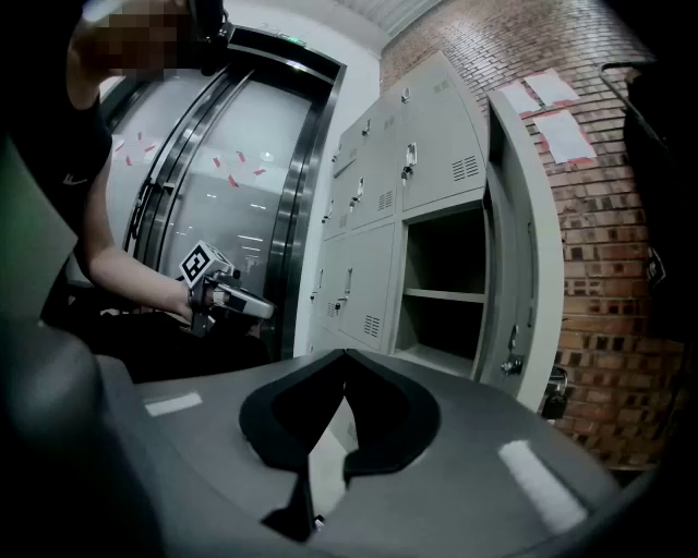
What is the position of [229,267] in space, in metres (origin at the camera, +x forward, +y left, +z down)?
(0.290, 0.242, -0.016)

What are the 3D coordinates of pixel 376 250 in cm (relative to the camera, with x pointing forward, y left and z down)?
(56.9, -9.6, -8.9)

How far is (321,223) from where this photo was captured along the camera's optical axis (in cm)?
100.6

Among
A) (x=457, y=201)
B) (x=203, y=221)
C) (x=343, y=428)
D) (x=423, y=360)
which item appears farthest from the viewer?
(x=203, y=221)

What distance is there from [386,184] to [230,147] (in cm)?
124.1

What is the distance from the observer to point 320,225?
100.2 cm

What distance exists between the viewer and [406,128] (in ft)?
1.660

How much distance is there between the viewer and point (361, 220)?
0.676m

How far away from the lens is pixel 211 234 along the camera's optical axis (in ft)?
2.818

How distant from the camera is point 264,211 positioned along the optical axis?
102.7 cm

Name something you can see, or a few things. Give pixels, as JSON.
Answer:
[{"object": "brick wall", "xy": [611, 217]}]

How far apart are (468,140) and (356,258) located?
1.799ft

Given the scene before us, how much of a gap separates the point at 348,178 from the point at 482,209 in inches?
28.72

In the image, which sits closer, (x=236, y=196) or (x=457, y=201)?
(x=457, y=201)

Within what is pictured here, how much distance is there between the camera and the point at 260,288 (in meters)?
1.007

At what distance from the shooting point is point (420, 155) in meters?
0.445

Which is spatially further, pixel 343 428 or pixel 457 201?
pixel 343 428

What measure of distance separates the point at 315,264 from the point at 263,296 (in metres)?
0.412
